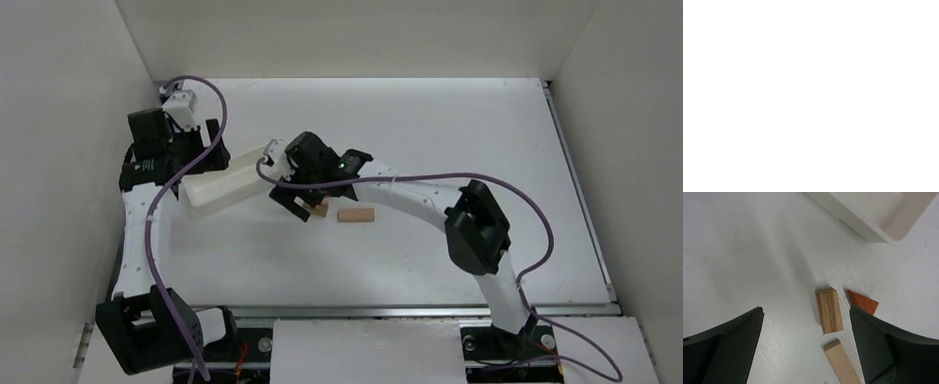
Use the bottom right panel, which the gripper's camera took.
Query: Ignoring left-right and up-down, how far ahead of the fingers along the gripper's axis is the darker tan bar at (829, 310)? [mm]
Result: about 38 mm
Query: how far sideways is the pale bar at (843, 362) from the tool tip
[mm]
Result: 55 mm to the right
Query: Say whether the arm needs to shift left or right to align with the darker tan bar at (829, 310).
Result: right
